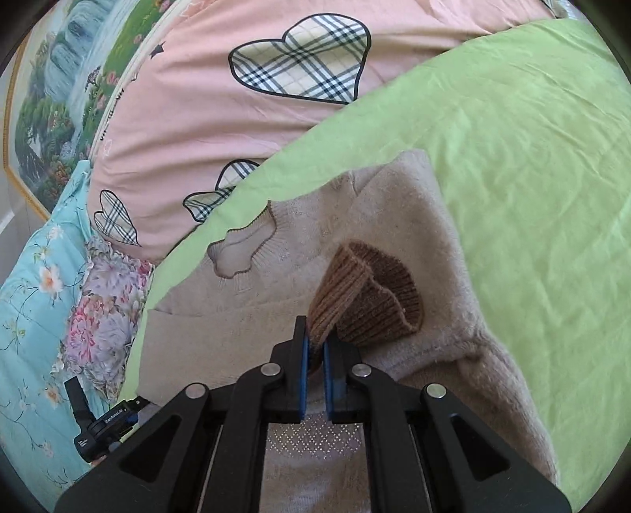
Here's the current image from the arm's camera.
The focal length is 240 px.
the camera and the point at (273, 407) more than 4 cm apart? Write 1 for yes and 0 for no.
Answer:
1
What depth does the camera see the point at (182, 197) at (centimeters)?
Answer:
about 43.5 cm
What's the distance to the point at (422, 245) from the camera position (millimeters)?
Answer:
about 135 mm
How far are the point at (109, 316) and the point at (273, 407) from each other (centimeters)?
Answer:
about 69.1 cm
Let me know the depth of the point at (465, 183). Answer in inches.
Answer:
about 6.2 in
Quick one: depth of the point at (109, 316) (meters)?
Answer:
about 0.480 m
